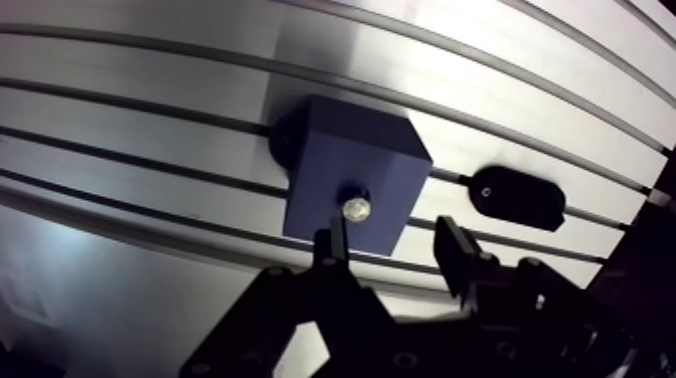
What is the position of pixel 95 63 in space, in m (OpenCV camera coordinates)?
(-0.175, -0.099, 0.246)

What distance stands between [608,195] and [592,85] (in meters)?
0.126

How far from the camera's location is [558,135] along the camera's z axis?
28.2cm

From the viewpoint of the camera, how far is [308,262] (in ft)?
1.162

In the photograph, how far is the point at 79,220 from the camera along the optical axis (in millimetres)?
317

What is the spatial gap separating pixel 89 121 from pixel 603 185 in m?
0.472

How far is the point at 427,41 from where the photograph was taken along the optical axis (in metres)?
0.252

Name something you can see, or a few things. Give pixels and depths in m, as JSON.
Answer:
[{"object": "black holder", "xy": [516, 198], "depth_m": 0.288}]

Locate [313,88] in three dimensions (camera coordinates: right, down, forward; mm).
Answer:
(-7, -73, 265)

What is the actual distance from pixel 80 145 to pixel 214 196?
0.132 metres

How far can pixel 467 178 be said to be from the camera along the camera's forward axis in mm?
311

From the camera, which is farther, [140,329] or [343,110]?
[140,329]

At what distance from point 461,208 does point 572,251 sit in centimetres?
17.2

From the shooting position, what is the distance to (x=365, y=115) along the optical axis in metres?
0.256

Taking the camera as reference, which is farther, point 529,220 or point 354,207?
point 529,220

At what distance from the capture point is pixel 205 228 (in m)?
0.332

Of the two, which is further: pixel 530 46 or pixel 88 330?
pixel 88 330

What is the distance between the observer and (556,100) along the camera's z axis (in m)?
0.266
